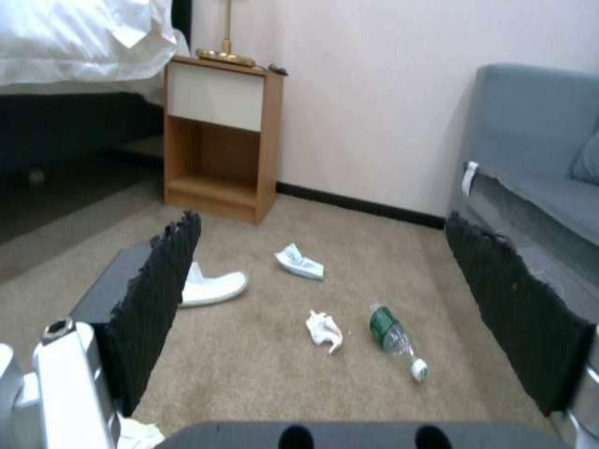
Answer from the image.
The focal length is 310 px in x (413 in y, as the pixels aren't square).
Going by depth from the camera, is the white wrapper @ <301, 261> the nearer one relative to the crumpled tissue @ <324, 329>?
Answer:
No
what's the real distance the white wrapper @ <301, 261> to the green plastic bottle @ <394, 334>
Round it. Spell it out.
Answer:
Fourteen inches
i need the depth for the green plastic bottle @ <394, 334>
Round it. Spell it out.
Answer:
Twenty-eight inches
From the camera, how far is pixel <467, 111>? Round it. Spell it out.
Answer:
Fifty-three inches
